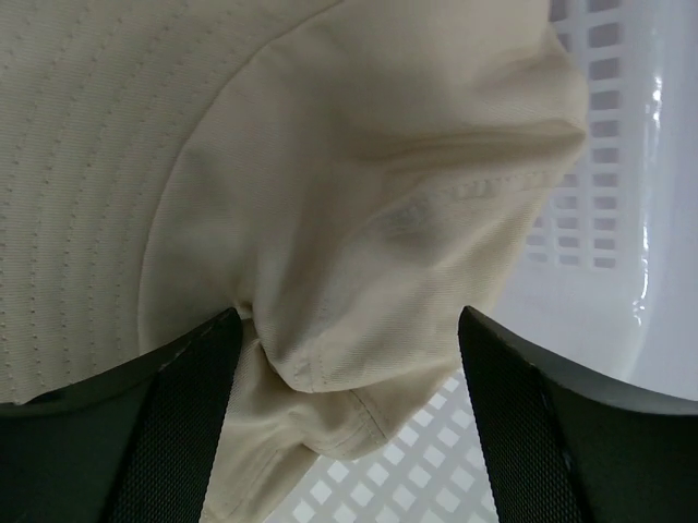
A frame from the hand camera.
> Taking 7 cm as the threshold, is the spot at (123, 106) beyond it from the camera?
yes
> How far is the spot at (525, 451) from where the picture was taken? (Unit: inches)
about 3.6 in
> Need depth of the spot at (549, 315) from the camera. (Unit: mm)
about 196 mm
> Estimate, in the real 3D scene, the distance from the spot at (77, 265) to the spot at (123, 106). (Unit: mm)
about 42 mm
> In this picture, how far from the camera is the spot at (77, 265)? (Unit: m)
about 0.108 m
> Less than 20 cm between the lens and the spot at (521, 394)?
yes
